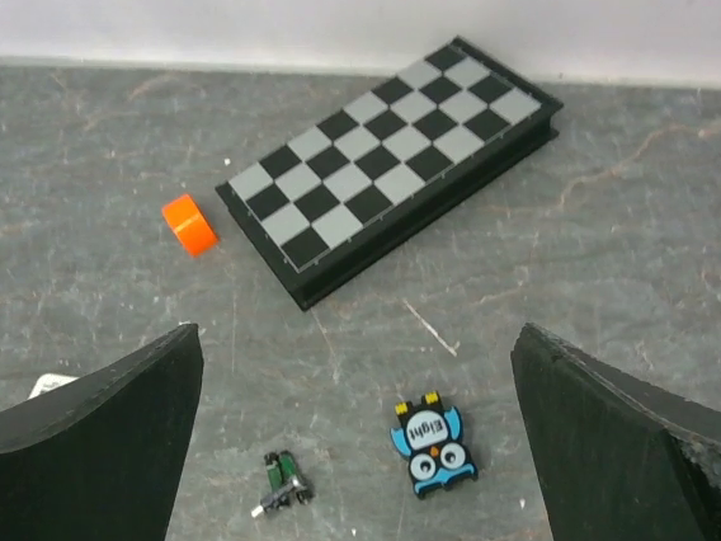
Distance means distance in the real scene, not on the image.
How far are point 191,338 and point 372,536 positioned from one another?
1.032 ft

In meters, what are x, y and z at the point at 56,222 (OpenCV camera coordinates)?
(-0.345, -0.054, 0.621)

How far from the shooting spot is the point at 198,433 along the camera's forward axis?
1.504 feet

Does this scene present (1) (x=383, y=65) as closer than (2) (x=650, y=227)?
No

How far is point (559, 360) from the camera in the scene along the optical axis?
115 millimetres

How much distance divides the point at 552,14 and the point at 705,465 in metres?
0.595

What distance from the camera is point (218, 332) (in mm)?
507

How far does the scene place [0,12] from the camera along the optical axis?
77.1cm

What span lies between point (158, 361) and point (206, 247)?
0.456 meters

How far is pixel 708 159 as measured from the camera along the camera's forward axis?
0.508 m

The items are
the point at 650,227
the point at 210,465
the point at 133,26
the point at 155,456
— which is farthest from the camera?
the point at 133,26

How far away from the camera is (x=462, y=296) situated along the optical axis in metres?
0.480

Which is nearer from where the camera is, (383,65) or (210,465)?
(210,465)

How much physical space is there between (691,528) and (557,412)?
1.82 inches

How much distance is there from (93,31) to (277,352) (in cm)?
56.5

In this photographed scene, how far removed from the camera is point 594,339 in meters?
0.440

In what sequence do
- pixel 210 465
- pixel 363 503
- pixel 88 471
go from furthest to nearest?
1. pixel 210 465
2. pixel 363 503
3. pixel 88 471

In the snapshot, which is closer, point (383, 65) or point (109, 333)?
point (109, 333)

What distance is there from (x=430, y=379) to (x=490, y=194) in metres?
0.194

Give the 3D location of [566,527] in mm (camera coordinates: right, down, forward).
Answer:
(42, 52, 111)

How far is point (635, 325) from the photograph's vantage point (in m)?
0.440

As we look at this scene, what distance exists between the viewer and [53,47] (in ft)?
2.636

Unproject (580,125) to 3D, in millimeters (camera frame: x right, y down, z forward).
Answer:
(225, -148, 557)
